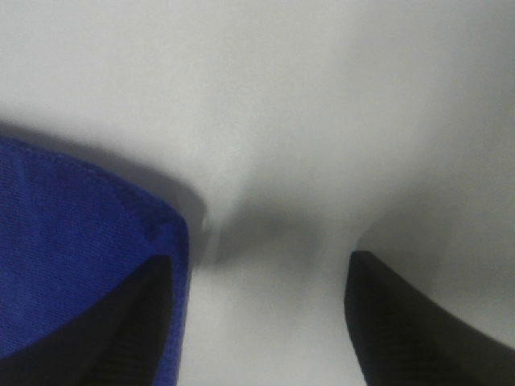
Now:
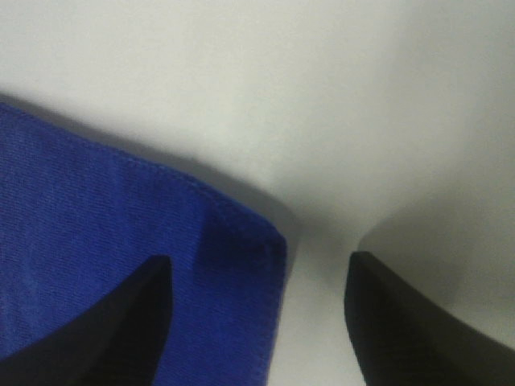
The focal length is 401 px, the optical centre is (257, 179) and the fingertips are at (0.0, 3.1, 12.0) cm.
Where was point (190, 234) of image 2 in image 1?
[97, 221]
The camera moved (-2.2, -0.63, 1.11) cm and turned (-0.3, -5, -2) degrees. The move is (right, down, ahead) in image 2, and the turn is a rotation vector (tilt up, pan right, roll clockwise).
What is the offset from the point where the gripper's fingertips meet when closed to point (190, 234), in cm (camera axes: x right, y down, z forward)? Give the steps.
Same point in image 1: (97, 221)
Lens distortion: small
Corrected for the turn = (97, 221) rotated by (0.3, 5, 2) degrees = (135, 213)
Shift in x = 135 - 190 = -55 px
Pixels from centre = 135 - 257 = -122 px
Depth = (focal length * move right - pixels from centre * move ahead) / shift = (401 * (-2.2) - (-122) * 1.11) / (-55) = (-882.2 - (-135.42)) / (-55) = -746.78 / (-55) = 13.6 cm
Right of the camera = (x - centre x) * depth / focal length = (190 - 257) * 13.6 / 401 = -2.3 cm
Down from the camera = (y - centre y) * depth / focal length = (234 - 179) * 13.6 / 401 = 1.9 cm
Offset = (right, down, depth) - fingertips = (-2.3, 1.9, 13.6) - (0.0, 3.1, 12.0) = (-2.3, -1.2, 1.6) cm
Would the fingertips close on that exact spot? no
